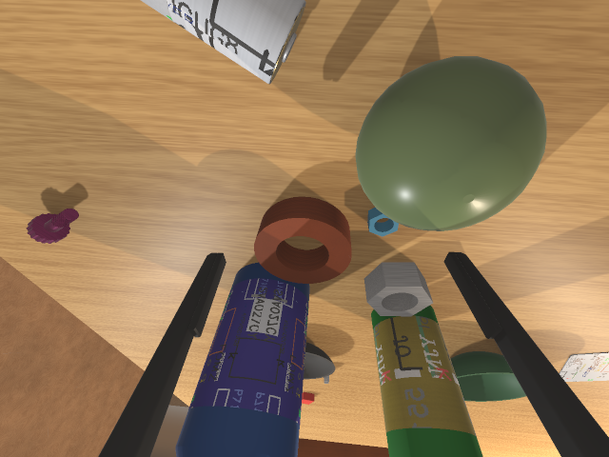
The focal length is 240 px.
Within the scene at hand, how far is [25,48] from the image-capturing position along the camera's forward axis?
0.101 m

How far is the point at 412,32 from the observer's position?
3.45 inches

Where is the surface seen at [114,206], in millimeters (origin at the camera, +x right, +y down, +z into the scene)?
(-123, -14, 157)

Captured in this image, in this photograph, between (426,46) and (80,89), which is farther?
(80,89)

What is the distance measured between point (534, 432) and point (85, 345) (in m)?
0.934

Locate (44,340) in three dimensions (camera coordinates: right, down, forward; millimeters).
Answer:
(-469, 201, 438)

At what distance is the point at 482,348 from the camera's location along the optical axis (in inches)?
9.92

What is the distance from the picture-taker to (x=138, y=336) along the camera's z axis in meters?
0.304

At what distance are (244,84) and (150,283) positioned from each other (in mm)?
194

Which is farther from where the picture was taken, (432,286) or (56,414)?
(56,414)

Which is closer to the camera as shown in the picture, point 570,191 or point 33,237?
point 570,191

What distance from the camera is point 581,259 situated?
15.6 cm

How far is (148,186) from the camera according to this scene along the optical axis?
0.144 meters

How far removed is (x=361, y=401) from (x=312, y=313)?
12.10 inches

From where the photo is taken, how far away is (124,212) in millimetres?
160

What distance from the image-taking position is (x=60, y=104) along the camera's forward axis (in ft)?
0.378

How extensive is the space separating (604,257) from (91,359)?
0.811 metres
